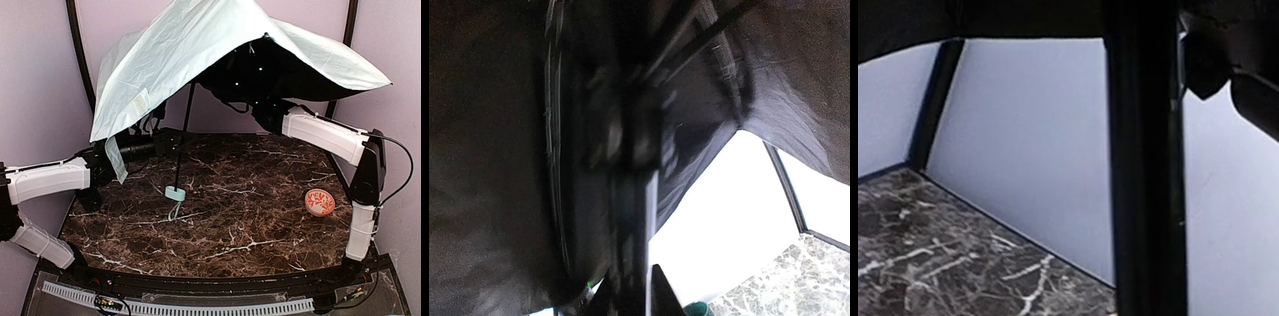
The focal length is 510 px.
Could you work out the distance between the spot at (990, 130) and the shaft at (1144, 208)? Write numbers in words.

eighty-two centimetres

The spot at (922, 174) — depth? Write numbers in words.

ninety-three centimetres

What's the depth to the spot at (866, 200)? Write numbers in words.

seventy-two centimetres

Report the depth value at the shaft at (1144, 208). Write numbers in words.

six centimetres

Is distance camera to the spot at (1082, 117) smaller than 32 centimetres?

no

